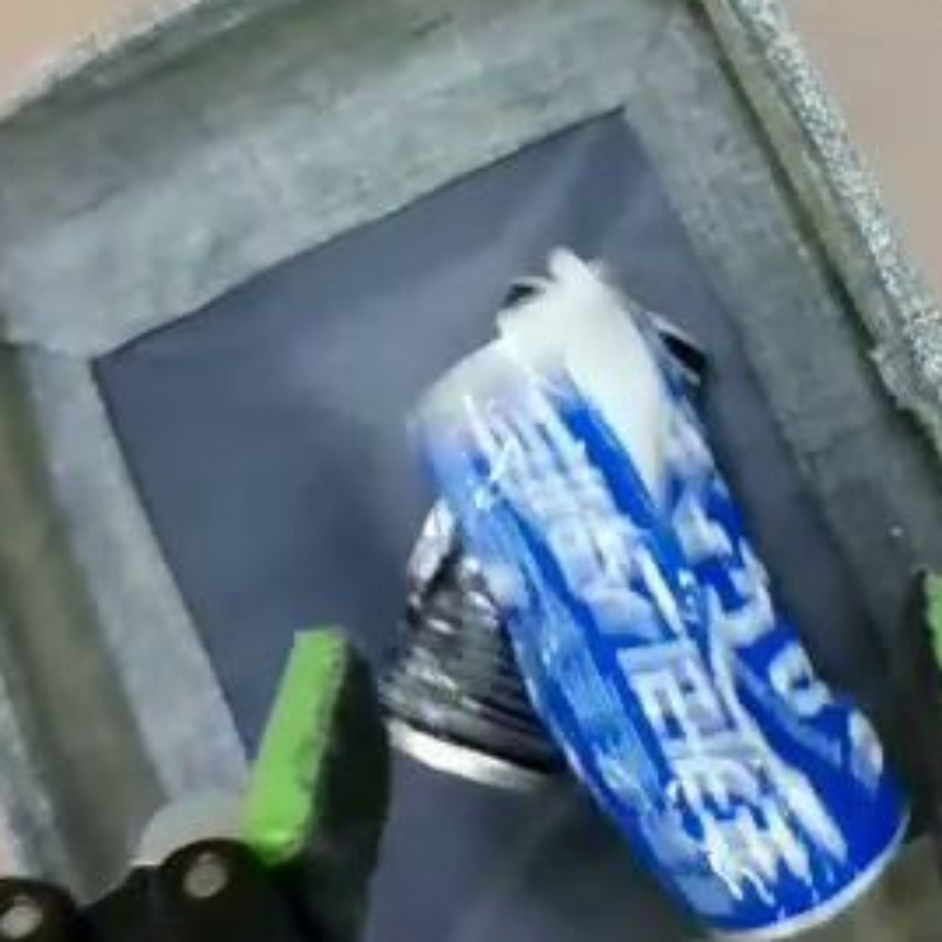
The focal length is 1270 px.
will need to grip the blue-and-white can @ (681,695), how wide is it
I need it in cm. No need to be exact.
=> 5
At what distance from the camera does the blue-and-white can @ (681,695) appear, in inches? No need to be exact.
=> 10
